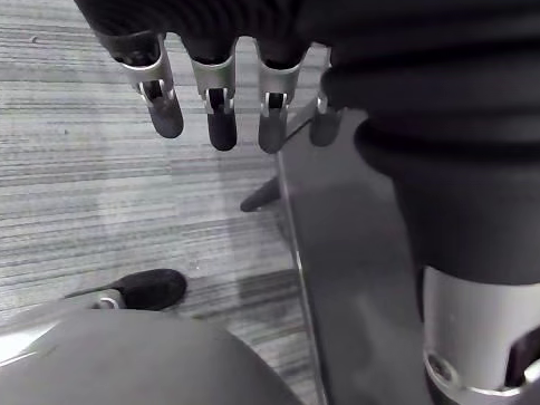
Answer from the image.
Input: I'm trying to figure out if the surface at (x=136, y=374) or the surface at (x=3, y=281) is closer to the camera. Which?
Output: The surface at (x=136, y=374) is nearer the lens.
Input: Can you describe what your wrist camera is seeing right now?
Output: I see black and silver mechanical fingers hanging in from the top, with a thick dark ribbed part and a silver section on the right. Behind them is a pale, streaky surface beside a flat dark grey panel. A smooth grey rounded form fills the lower left, with a black-tipped part just above it.
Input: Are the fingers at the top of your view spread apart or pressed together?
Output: Spread apart, with gaps between them
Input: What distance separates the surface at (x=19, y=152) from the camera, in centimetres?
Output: Somewhere near 53.1 cm.
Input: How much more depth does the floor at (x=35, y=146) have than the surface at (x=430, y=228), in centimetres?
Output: 47.9 cm more distance.
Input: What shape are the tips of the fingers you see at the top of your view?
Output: Rounded, like small capsules
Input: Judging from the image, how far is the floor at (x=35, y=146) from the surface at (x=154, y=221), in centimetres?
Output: Somewhere around 21.0 cm.
